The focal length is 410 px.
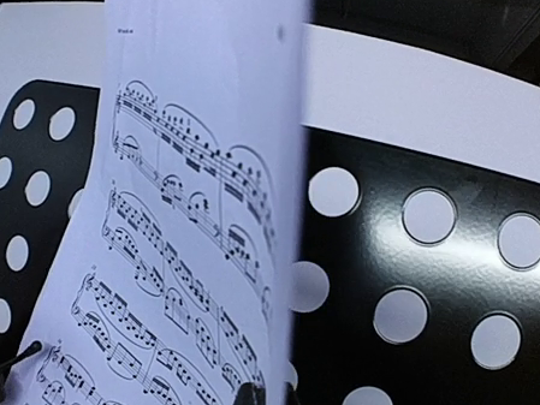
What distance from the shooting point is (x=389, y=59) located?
53.2cm

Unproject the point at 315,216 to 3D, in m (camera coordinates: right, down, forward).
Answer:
(0.019, 0.006, 0.166)

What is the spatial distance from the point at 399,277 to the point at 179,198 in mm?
91

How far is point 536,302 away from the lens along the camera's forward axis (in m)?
0.134

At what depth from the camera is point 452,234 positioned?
0.491 feet

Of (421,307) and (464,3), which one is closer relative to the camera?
(421,307)

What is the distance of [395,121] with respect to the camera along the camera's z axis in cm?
52.6

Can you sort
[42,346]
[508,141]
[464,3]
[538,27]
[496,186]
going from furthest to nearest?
[464,3]
[538,27]
[508,141]
[42,346]
[496,186]

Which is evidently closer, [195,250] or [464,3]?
[195,250]

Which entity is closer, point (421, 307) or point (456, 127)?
point (421, 307)

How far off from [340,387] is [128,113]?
0.501 feet

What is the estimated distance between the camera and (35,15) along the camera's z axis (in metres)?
0.644

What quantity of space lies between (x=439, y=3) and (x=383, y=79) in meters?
3.162

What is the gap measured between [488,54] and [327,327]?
12.078 ft

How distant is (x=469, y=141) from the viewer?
1.673ft

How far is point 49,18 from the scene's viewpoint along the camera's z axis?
2.087ft

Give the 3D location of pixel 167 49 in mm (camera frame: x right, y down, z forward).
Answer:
(-41, -62, 155)

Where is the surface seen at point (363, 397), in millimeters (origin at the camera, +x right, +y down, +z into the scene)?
(38, 78, 149)

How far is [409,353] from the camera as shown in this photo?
0.147 metres

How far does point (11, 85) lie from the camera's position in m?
0.638

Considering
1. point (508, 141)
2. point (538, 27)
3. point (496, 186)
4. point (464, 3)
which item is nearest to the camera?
point (496, 186)

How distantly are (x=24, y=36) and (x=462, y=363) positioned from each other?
832mm

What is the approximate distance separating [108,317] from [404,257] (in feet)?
0.463
